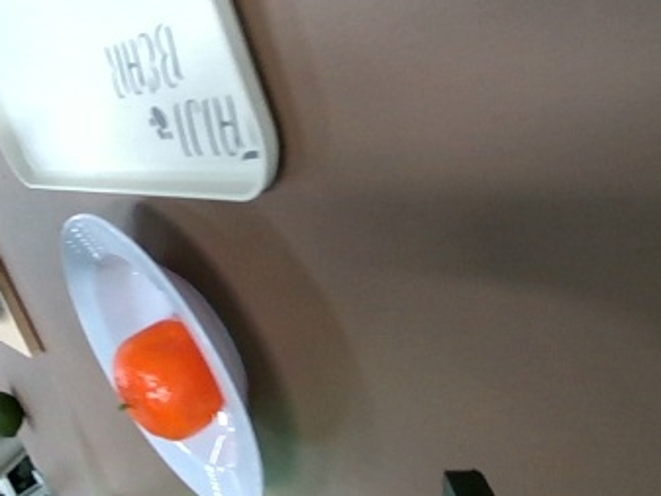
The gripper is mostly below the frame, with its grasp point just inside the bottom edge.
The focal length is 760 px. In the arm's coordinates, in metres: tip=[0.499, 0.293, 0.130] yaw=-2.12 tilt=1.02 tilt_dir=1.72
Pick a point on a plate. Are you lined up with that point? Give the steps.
Plate: at (228, 463)
Where the gripper would land if lowered straight down: (569, 231)
Gap right in the image ≈ -0.150 m
Gap up in the image ≈ -0.284 m
Image right, in the arm's axes = (cos(yaw), sin(yaw)) = (cos(-2.12), sin(-2.12)) = (-0.522, -0.853)
Image up, in the arm's axes = (-sin(yaw), cos(yaw)) = (0.853, -0.522)
Move = gap right × image right + gap up × image up = -0.150 × (-0.522, -0.853) + (-0.284) × (0.853, -0.522) = (-0.164, 0.276) m
Goal = tip + move = (0.499, 0.293) + (-0.164, 0.276) = (0.335, 0.569) m
Length of the move = √((-0.164)² + 0.276²) = 0.321 m
Lined up (within 0.02 m)? 0.321 ≥ 0.02, so no
